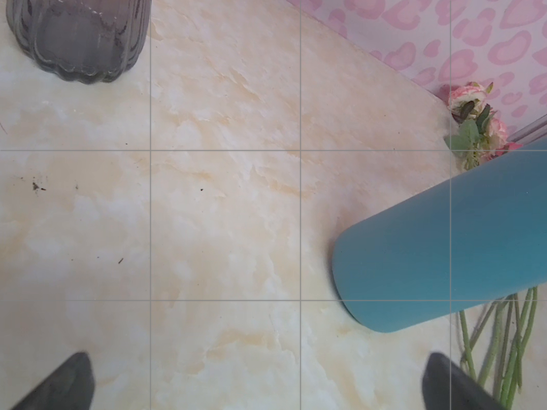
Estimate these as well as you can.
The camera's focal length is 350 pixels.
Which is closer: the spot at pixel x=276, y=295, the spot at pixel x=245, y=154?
the spot at pixel x=276, y=295
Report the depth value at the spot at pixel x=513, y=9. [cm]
61.3 cm
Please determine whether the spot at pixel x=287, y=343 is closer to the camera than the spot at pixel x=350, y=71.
yes
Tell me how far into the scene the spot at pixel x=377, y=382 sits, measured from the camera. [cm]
32.5 cm
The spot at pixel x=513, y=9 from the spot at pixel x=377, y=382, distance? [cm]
64.5 cm
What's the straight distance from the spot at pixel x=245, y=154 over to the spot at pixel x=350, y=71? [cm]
30.4 cm
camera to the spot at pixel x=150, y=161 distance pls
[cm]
28.5 cm
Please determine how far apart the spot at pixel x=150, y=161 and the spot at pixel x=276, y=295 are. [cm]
15.0 cm
